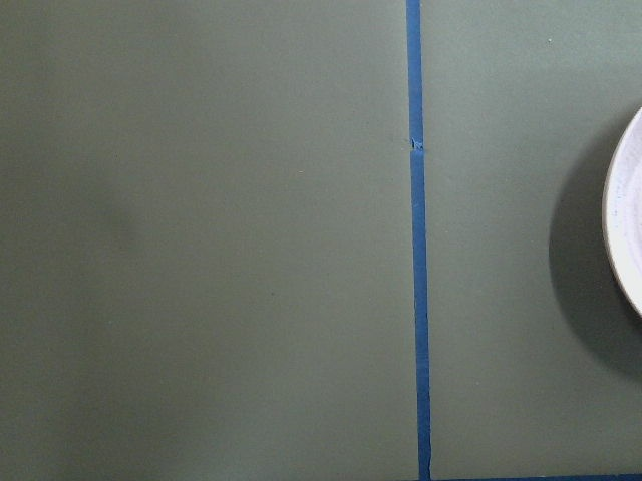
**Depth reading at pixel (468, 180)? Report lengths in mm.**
344 mm

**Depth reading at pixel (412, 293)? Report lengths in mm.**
350 mm

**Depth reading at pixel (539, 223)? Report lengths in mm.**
345 mm

